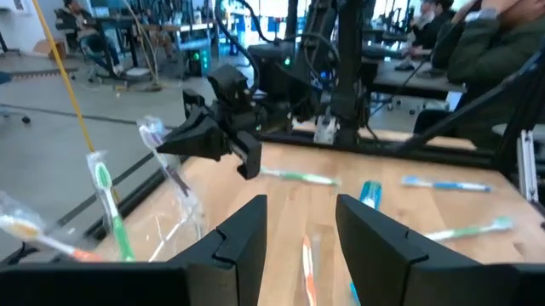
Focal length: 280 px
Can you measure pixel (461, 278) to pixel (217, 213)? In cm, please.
46.4

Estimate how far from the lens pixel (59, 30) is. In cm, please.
421.2

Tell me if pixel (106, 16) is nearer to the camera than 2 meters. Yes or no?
No

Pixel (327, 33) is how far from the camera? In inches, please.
17.9

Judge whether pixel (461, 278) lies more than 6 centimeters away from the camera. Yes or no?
No

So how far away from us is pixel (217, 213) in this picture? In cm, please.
48.2

